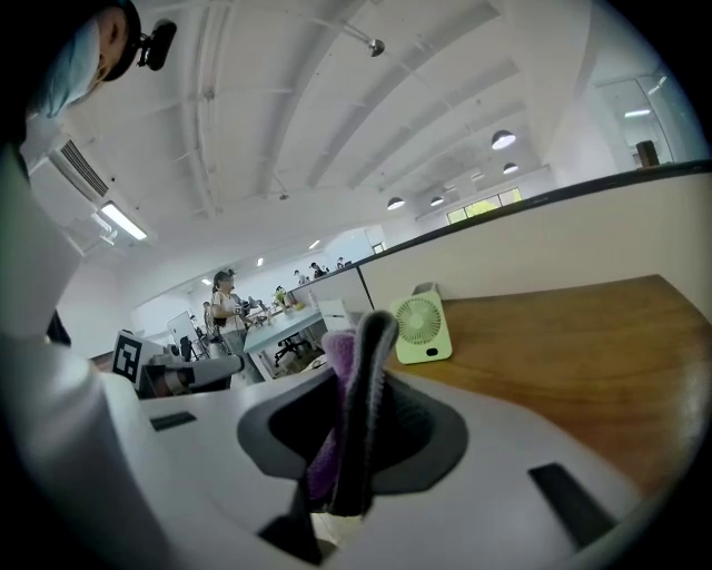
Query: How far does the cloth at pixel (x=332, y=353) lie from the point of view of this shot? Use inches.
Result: 3.8 in or so.
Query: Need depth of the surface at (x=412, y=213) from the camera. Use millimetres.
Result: Roughly 6087 mm.
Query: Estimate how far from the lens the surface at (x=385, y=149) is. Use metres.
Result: That's 3.626 m.
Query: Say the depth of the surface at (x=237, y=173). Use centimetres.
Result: The depth is 257.0 cm.
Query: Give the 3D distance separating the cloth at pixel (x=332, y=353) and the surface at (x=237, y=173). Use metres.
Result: Straight line: 4.141 m.
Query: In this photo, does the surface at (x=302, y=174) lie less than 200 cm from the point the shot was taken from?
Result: no
